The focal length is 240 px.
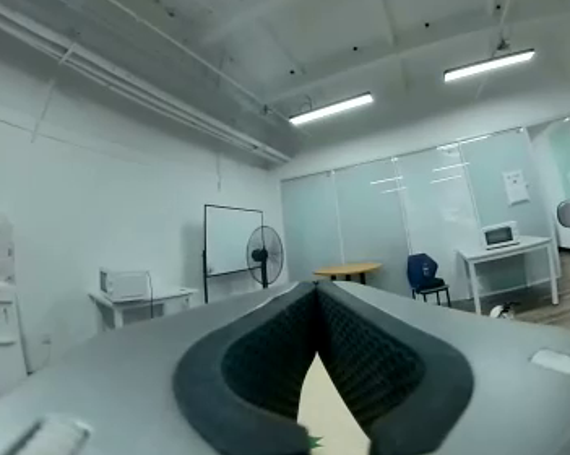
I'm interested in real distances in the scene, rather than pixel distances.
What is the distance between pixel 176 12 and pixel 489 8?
13.020ft

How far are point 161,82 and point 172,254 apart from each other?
2109mm

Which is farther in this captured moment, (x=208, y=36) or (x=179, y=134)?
(x=179, y=134)

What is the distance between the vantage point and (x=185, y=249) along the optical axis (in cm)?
303.4

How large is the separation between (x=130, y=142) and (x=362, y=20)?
312.7 cm

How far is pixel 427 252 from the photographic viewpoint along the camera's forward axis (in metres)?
3.322

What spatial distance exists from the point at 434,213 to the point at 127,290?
374.6 cm

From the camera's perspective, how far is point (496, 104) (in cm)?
261.3

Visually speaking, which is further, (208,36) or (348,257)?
(348,257)

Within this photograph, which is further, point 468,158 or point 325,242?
point 325,242

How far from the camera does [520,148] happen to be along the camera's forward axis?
2512mm

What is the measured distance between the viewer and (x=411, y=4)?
1.843 meters

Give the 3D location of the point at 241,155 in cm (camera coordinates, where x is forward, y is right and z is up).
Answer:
(399.7, -75.9, 118.9)

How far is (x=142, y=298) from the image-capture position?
76.09 inches

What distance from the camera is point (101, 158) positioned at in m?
2.150

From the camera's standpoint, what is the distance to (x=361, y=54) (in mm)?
2689

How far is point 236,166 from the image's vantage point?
3.886 metres

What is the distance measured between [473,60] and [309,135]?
10.379 feet

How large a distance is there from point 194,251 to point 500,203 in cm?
424.3

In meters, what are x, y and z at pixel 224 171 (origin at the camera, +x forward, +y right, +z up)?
(3.663, -0.930, 0.826)

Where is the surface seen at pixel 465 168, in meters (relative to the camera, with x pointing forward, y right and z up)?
(2.975, 2.658, 0.754)
